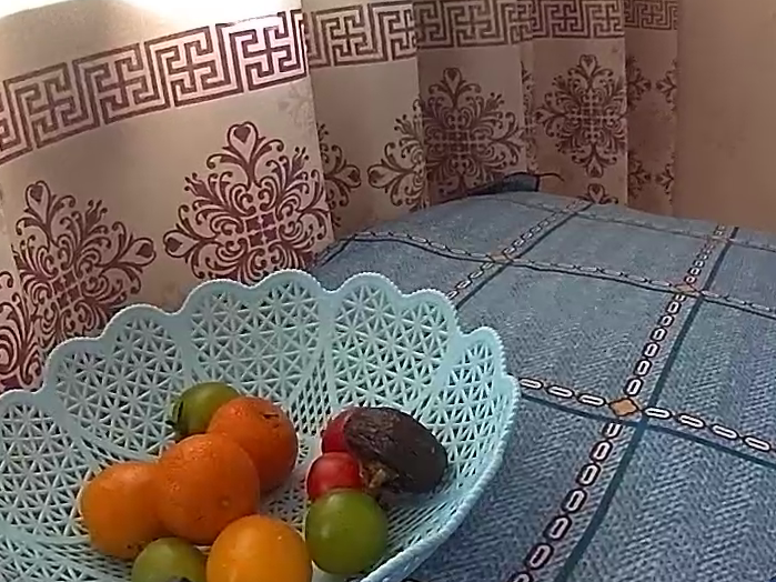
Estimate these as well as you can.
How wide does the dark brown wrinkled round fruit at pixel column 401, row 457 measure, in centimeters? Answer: 3.4cm.
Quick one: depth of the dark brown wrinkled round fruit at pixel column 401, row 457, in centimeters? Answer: 23.3cm.
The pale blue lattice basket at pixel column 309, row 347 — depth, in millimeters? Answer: 325mm.
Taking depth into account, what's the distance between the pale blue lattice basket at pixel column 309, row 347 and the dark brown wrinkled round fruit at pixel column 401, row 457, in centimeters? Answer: 11.6cm.
